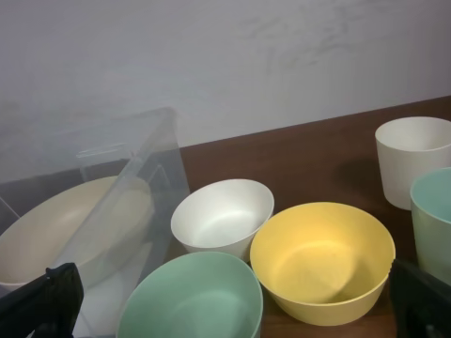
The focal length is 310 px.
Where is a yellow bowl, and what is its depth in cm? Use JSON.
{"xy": [322, 247], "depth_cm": 31.7}
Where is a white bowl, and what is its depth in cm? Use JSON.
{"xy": [221, 216], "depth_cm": 40.2}
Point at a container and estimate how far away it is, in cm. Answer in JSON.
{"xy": [7, 172], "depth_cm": 44.9}
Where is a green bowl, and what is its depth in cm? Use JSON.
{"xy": [195, 300], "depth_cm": 29.6}
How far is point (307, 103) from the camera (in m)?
0.585
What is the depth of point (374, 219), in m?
0.274
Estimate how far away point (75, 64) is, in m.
0.587
